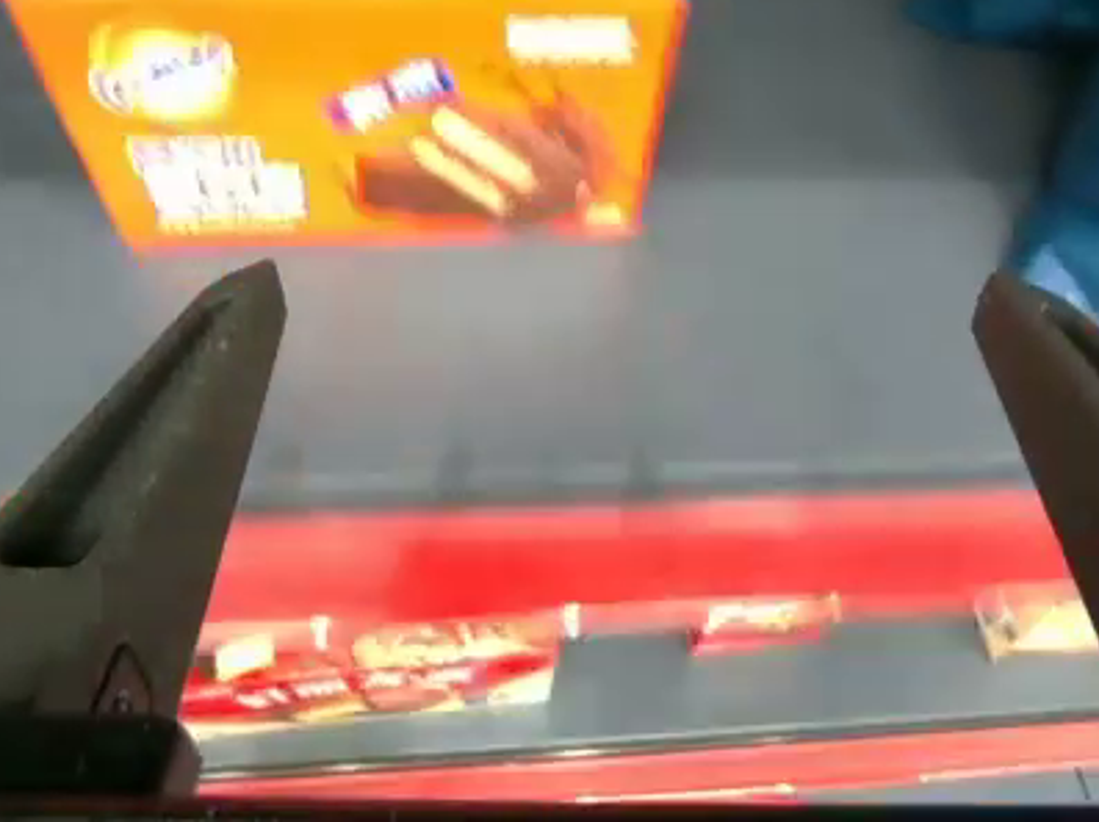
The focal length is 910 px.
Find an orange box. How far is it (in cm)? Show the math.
Location: (333, 76)
Edges: (40, 70), (671, 70)
Apparent size = 671 − 40 = 631 px
Actual size ≈ 17.9 cm
Depth = focal length × actual size ÷ apparent size = 910 × 17.9 ÷ 631 = 25.8 cm
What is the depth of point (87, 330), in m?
0.29
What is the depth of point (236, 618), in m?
0.27
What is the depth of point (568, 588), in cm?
28.1
